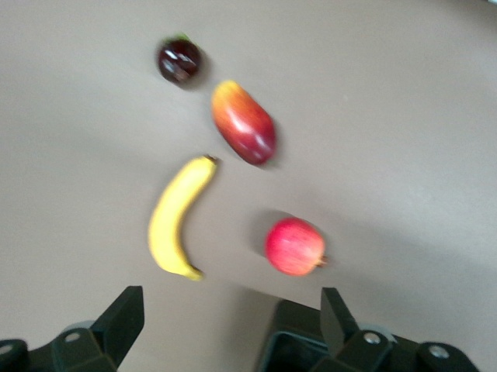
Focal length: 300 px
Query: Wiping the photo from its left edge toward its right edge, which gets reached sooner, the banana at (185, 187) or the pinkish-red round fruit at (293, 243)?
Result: the banana
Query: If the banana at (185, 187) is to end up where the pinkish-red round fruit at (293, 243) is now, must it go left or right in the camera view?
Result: right
